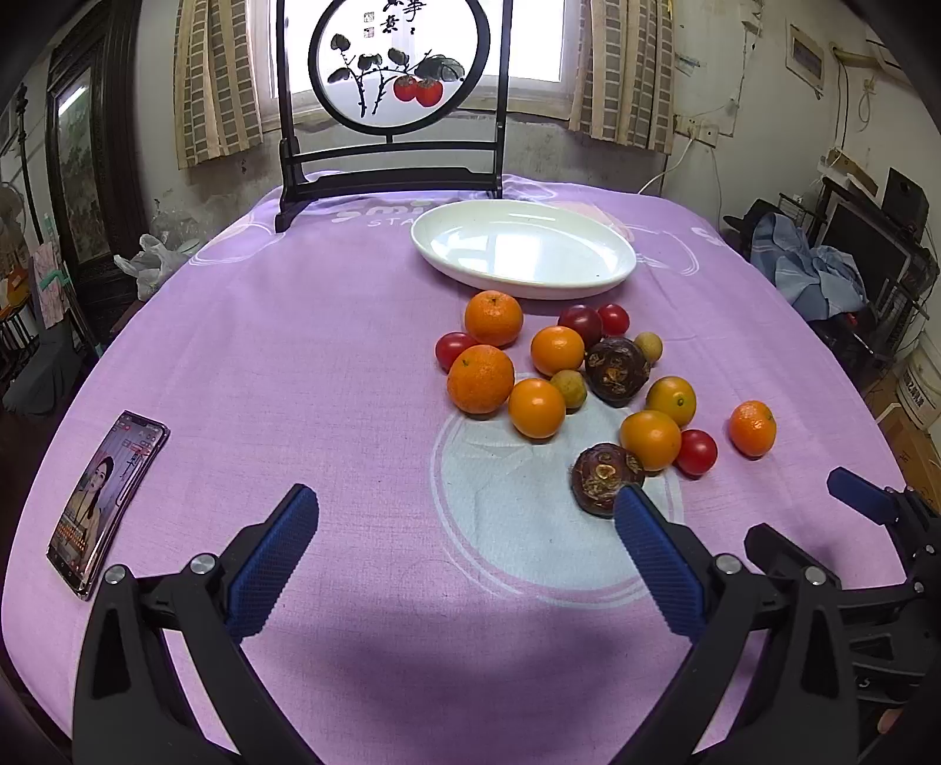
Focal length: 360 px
<question>Would the orange at (481, 378) go between two walls 2 centimetres apart?</question>
<answer>no</answer>
<question>Which is nearer in depth, the white plate or the small red tomato at (697, 447)?</question>
<answer>small red tomato</answer>
